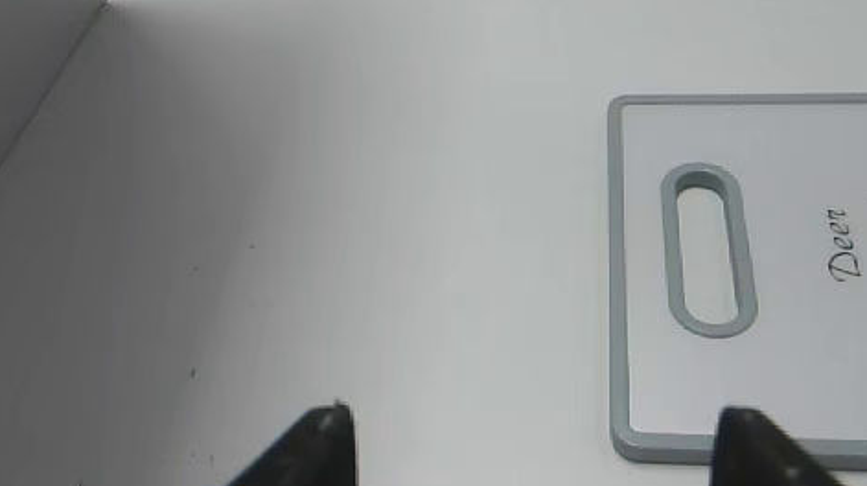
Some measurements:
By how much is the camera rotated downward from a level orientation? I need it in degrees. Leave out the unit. 48
